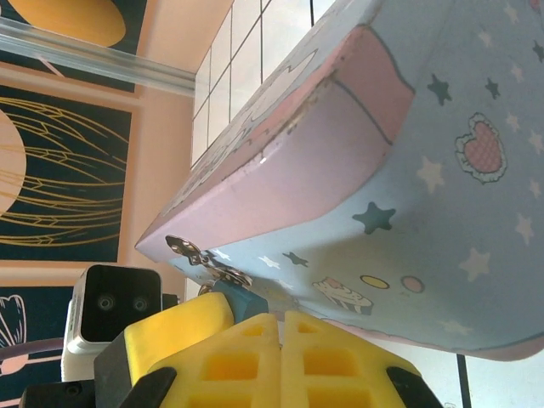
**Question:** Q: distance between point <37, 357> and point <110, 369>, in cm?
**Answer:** I get 56.2 cm.

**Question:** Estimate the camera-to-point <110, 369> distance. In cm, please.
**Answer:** Somewhere near 11.6 cm.

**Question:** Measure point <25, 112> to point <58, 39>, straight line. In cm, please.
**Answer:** I get 15.0 cm.

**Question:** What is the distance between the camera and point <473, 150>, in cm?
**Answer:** About 6.1 cm.

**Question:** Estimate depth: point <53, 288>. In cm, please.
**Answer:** Depth: 56.7 cm.

